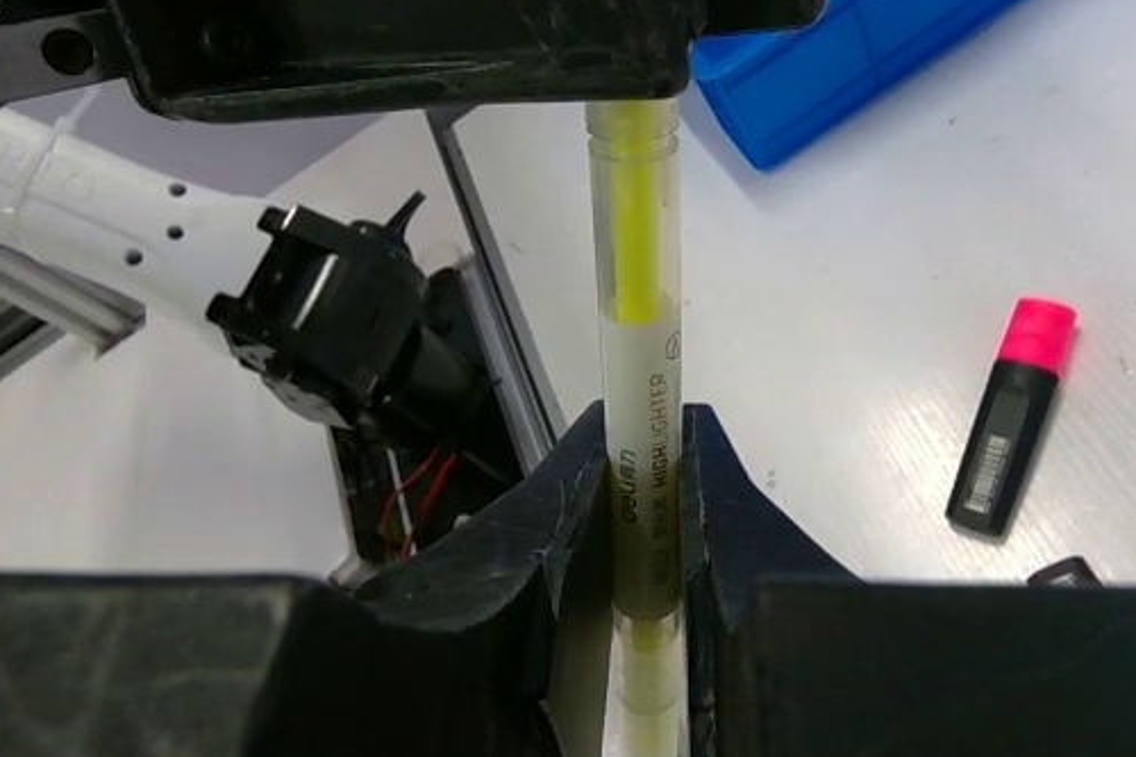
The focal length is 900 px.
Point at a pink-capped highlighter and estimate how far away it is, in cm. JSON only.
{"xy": [1032, 362], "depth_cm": 37.5}
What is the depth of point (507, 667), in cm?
6.2
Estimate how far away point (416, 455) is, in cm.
48.8
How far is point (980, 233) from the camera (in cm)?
43.6
